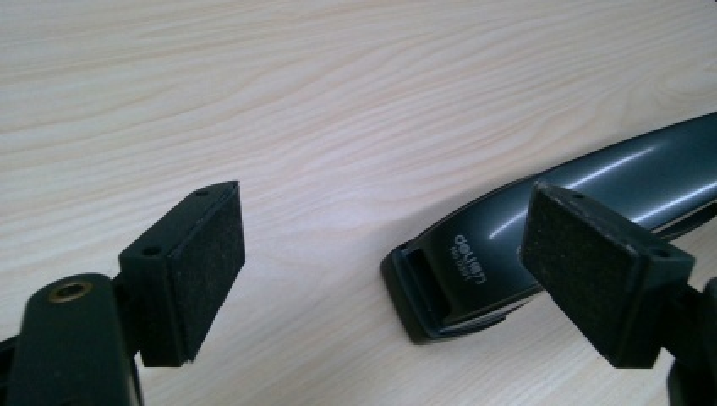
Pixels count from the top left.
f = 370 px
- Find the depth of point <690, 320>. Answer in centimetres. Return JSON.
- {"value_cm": 6.5}
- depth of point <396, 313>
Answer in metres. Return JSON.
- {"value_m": 0.179}
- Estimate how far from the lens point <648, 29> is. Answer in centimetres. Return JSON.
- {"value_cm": 36.5}
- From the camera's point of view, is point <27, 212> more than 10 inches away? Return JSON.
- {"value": false}
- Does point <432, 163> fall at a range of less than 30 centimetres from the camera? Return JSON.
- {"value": true}
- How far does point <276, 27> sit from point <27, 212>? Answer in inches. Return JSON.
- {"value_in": 7.3}
